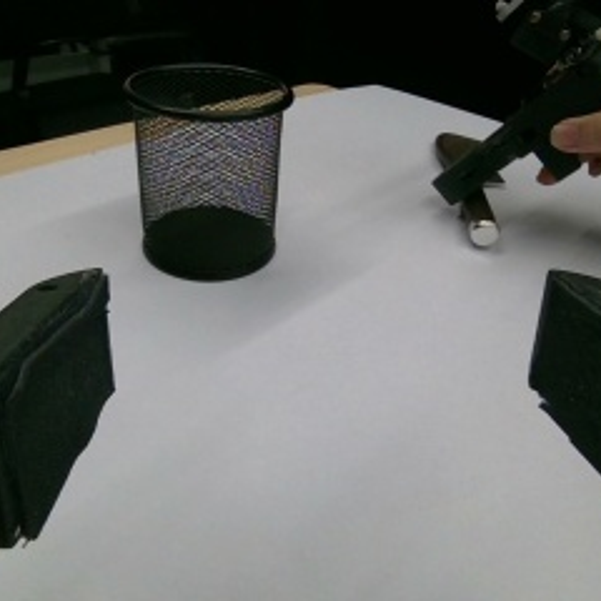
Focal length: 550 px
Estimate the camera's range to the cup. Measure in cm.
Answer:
28.4 cm
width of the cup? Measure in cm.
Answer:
7.4 cm
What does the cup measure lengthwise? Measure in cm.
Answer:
12.8 cm
